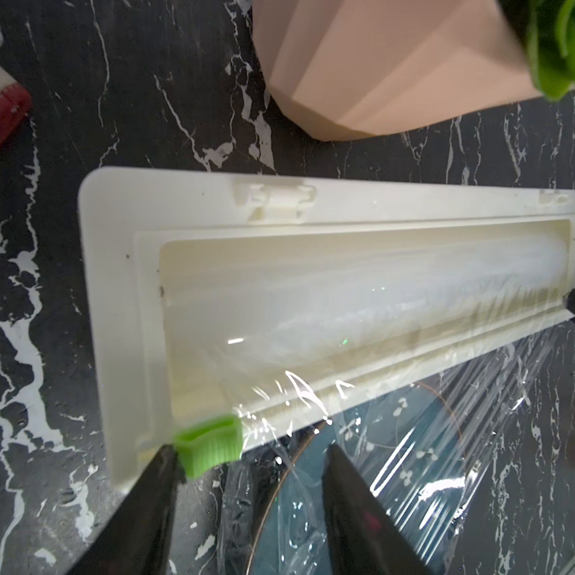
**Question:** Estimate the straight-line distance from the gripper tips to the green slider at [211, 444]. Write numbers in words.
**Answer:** Fourteen millimetres.

